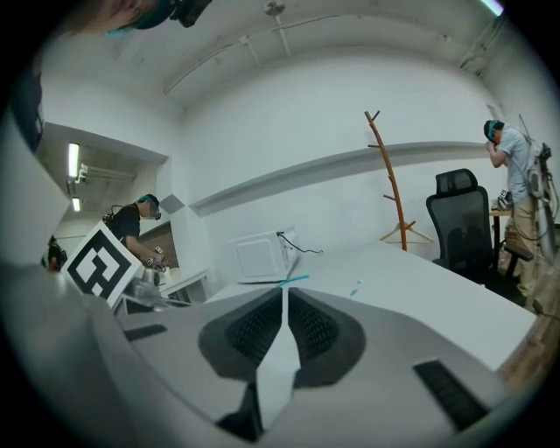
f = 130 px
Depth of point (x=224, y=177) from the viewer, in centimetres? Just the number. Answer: 122.6
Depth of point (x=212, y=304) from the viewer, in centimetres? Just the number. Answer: 7.2
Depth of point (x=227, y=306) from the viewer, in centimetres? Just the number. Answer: 7.2
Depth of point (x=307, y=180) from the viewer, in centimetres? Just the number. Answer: 117.0
